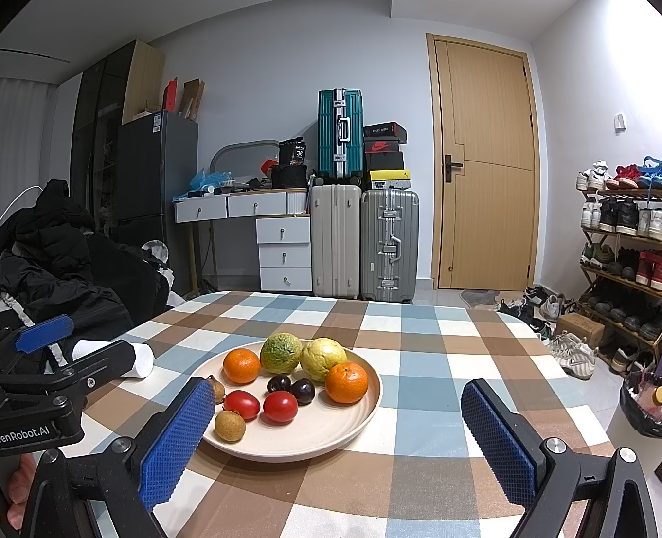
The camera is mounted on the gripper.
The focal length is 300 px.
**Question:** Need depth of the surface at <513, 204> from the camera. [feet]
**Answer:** 6.7 feet

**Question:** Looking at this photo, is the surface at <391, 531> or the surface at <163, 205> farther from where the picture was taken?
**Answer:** the surface at <163, 205>

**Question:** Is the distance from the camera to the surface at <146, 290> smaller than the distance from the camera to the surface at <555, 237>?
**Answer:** yes

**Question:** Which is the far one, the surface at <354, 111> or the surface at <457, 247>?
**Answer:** the surface at <457, 247>

